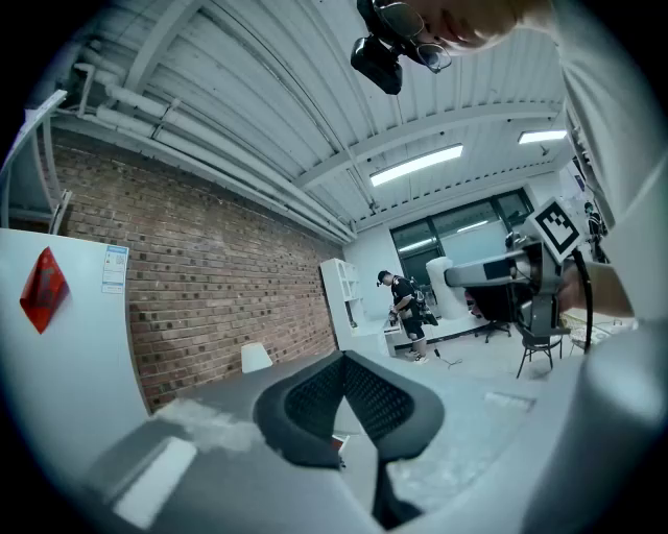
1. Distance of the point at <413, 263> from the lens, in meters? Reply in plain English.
Measured from the camera, the point at <413, 263> is 3.00m away.
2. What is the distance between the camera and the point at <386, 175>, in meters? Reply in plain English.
The distance between the lens and the point at <386, 175> is 1.55m.
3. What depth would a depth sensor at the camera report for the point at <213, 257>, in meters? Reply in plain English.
Relative to the camera, the point at <213, 257> sits at a depth of 1.00m.
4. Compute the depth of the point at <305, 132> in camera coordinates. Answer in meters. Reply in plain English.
Along the camera's viewing axis, the point at <305, 132> is 1.16m out.
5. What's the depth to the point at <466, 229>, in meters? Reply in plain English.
In this image, the depth of the point at <466, 229> is roughly 2.66m.
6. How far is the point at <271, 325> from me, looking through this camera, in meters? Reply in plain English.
The point at <271, 325> is at a depth of 1.35m.
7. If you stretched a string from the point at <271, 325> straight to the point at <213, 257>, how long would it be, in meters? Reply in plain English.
A string stretched from the point at <271, 325> to the point at <213, 257> would measure 0.78m.
